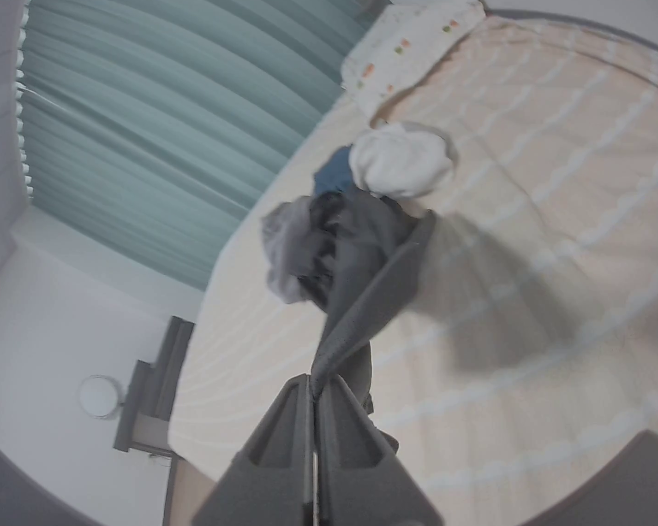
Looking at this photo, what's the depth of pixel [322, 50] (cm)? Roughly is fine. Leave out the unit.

106

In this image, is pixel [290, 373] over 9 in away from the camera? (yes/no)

Yes.

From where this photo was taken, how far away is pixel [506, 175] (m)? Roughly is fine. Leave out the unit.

0.25

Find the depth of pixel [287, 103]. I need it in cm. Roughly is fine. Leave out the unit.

129

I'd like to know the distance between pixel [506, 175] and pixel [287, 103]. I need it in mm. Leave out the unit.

1444

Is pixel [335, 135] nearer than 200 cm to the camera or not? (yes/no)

Yes.

